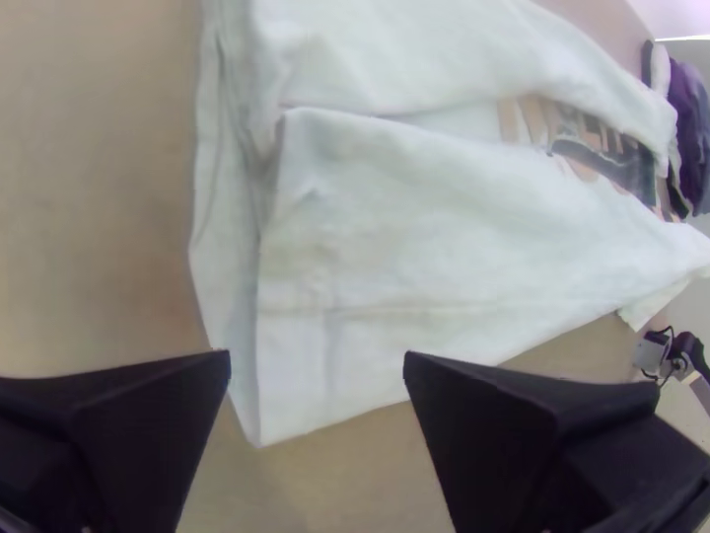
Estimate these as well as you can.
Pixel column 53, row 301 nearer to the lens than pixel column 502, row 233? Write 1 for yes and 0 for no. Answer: 1
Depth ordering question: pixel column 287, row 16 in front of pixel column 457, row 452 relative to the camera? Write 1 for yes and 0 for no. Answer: 0
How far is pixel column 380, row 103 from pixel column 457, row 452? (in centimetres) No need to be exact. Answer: 13 cm
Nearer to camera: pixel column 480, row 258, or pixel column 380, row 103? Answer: Pixel column 380, row 103
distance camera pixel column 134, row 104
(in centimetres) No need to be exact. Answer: 11 cm
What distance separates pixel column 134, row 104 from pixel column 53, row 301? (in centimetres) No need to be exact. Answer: 9 cm
